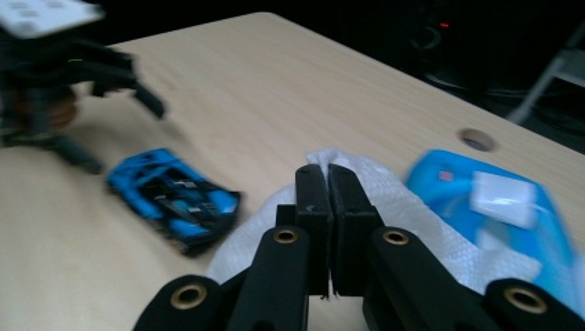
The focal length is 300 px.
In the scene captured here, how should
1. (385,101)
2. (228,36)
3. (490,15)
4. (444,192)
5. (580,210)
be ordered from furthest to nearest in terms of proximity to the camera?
(490,15)
(228,36)
(385,101)
(580,210)
(444,192)

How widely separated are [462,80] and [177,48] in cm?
177.0

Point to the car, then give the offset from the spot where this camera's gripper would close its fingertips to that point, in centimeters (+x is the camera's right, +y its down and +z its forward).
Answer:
(173, 200), offset (-11.5, 2.5, 15.6)

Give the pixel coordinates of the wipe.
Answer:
(407, 213)

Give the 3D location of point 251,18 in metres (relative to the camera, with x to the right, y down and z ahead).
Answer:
(-0.091, -0.332, 0.675)

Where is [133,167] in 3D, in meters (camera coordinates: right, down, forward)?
(-0.156, 0.002, 0.293)

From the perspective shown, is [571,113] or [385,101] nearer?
[385,101]

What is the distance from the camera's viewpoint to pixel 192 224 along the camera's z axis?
0.252 m

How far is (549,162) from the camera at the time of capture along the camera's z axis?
1.222 ft

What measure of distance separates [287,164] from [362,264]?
0.269m

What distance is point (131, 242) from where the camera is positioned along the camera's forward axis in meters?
0.261

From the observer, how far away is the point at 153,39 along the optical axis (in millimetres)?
563

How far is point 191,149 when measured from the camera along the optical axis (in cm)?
34.9

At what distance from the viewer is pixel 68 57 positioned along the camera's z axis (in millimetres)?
290

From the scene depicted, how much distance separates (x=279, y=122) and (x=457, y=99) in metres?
0.288

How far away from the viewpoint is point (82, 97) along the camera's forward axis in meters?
0.413

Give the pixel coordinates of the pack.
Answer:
(497, 207)

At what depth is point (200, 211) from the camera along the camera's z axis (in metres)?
0.262

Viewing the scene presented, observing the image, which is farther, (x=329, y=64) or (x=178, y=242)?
(x=329, y=64)

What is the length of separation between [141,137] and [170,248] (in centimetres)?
16.6
